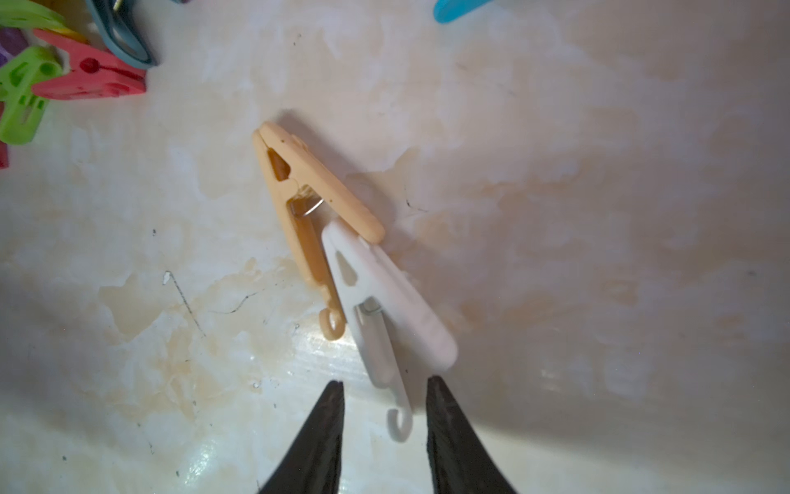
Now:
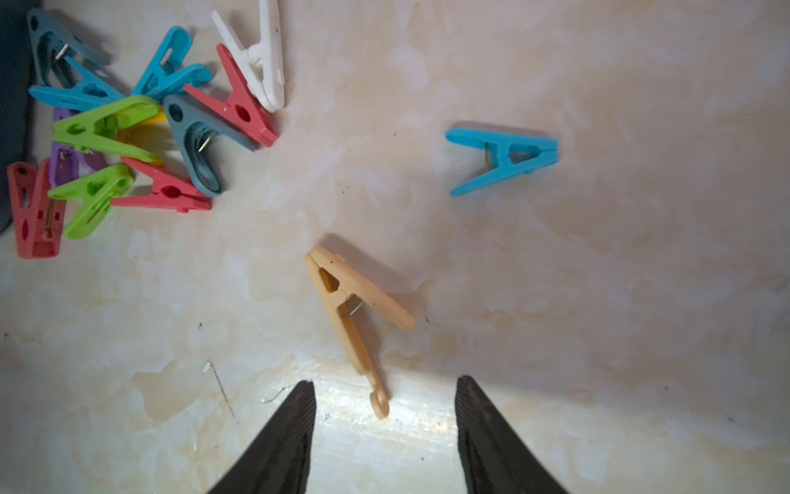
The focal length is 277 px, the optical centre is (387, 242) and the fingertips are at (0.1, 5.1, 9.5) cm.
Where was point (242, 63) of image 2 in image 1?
out of view
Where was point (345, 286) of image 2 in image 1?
[297, 174]
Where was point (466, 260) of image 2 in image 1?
[460, 116]
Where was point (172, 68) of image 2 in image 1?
out of view
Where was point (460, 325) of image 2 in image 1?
[451, 207]
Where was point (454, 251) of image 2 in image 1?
[444, 106]
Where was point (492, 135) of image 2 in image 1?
out of view
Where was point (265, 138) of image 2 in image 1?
out of view
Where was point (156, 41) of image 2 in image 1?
out of view
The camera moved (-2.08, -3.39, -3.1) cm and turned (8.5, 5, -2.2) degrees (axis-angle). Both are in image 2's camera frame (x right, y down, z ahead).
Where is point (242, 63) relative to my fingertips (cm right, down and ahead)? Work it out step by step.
Match in image 1: out of view, so can't triangulate
Depth by eye ≈ 14.7 cm
Right of the camera ≈ -7.7 cm
Down from the camera ≈ -8.8 cm
Offset = (right, down, depth) - fingertips = (-7.7, -8.8, 14.7) - (0.1, 5.1, 9.5) = (-7.8, -13.9, 5.2) cm
Is that point where the fingertips would close? no
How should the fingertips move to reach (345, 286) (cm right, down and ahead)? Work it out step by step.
Match in image 1: (297, 174)
Lens distortion: small, but non-square pixels can throw off triangulation
Depth by eye ≈ 13.1 cm
Right of the camera ≈ -2.0 cm
Down from the camera ≈ 1.9 cm
Offset = (right, down, depth) - fingertips = (-2.0, 1.9, 13.1) - (0.1, 5.1, 9.5) = (-2.1, -3.2, 3.6) cm
Is that point where the fingertips would close? no
